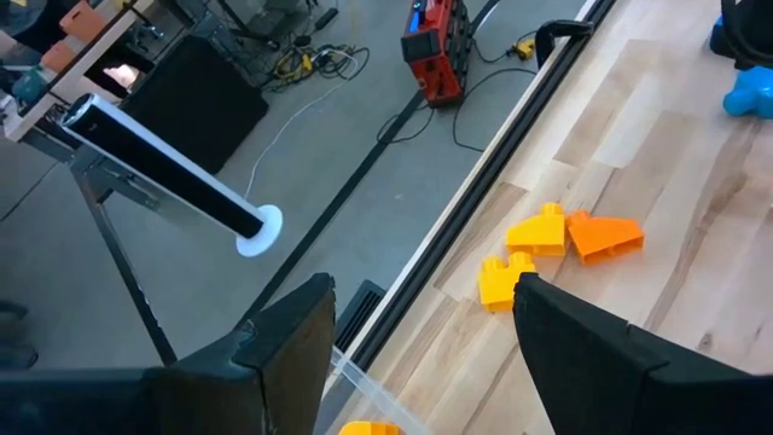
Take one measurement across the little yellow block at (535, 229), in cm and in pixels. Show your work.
Physical size ~ 6.0 cm
Endpoints: (509, 229), (564, 229)
Apparent size = 564 - 509 = 55 px
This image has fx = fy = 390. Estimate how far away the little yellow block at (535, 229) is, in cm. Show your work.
Distance from the camera = focal length * physical size / apparent size = 390 * 6.0 / 55 = 42.5 cm
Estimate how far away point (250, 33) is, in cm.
293.6
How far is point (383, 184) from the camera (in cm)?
181.4
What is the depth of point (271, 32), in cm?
288.6
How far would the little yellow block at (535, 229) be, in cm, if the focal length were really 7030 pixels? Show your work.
Distance from the camera = focal length * physical size / apparent size = 7030 * 6.0 / 55 = 766.9 cm
